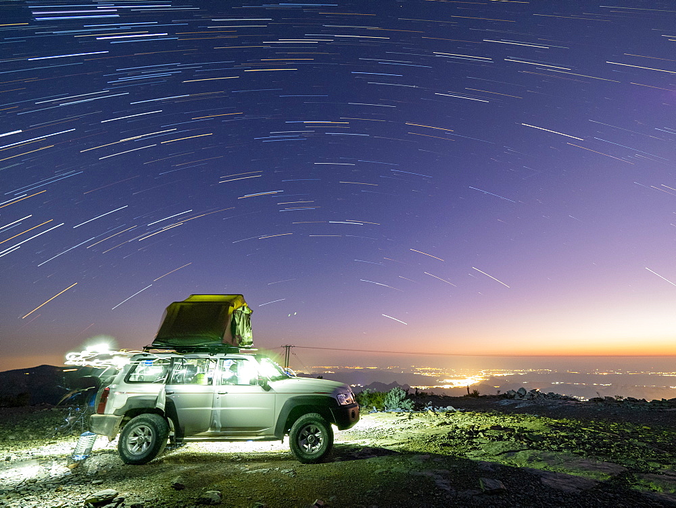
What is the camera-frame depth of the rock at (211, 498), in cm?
526.6
